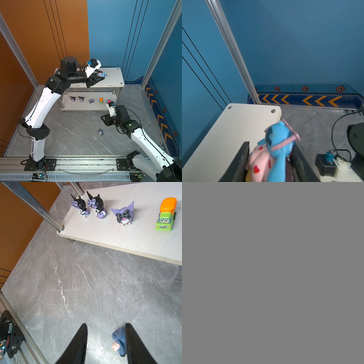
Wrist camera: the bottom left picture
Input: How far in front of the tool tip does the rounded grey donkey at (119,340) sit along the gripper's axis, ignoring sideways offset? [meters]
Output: 0.067 m forward.
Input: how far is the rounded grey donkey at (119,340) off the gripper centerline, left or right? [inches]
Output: It comes to 1.0 in to the right.
